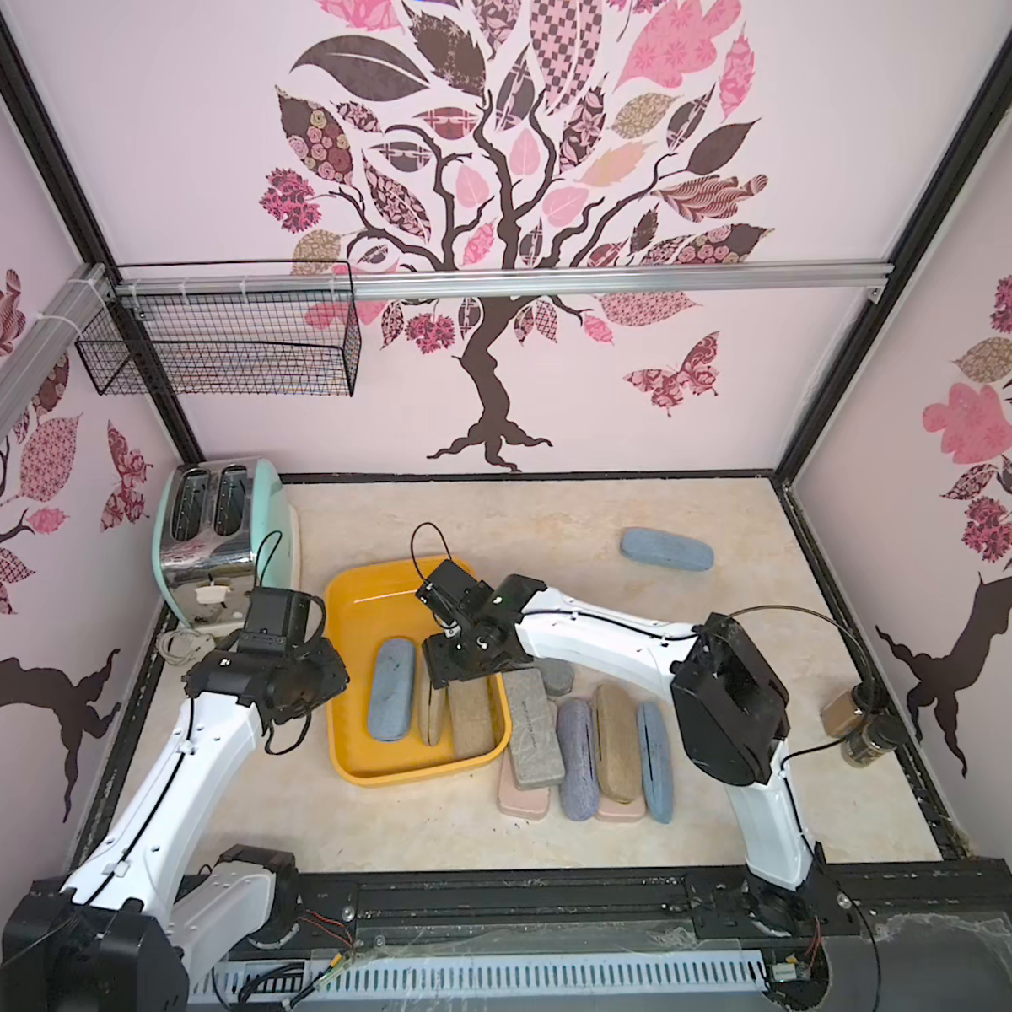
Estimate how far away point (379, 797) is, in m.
0.844
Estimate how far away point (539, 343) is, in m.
1.066
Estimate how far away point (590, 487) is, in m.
1.234
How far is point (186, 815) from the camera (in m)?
0.459
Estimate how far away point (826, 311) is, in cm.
103.5
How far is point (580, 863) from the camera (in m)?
0.793
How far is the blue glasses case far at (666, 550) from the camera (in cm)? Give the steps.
Endpoints: (619, 538), (712, 561)
Actual span ~ 16.3 cm
Apparent span = sqrt((712 - 619)**2 + (561 - 538)**2) = 96 px
Focal length ~ 610 px
Depth = focal length * actual span / apparent span = 610 * 16.3 / 96 = 103.6 cm
